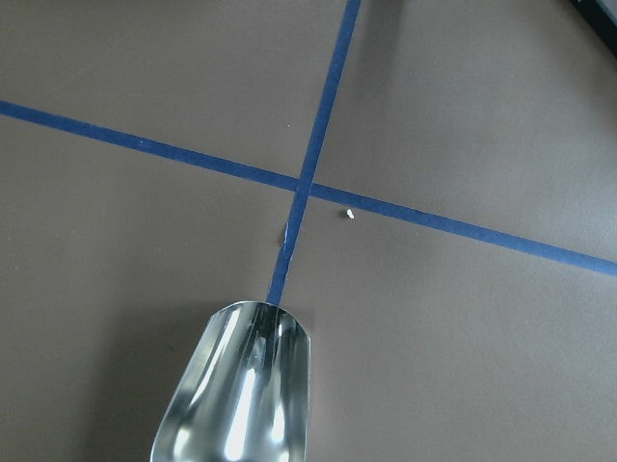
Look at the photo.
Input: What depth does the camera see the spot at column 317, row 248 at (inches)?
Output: Maybe 12.9 in.
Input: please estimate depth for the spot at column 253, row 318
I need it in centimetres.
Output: 31.4 cm.
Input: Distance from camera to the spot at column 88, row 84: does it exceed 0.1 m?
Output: yes
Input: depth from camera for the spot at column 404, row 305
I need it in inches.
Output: I'd estimate 12.9 in.
